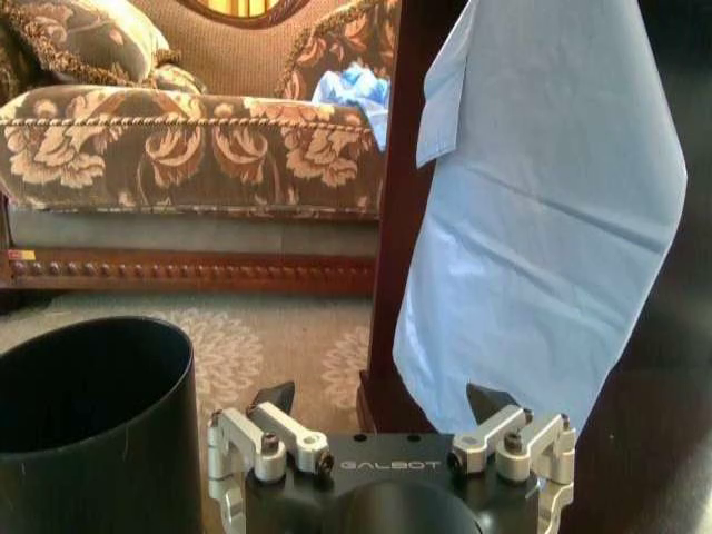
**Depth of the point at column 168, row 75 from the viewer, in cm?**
approx. 134.5 cm

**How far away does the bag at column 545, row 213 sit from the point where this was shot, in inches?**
approx. 12.0 in

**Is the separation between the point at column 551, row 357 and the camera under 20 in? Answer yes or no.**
yes

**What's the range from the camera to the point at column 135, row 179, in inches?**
approx. 33.5 in

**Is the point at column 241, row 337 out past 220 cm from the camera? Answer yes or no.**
no

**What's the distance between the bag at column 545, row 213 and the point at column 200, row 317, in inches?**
approx. 39.0 in

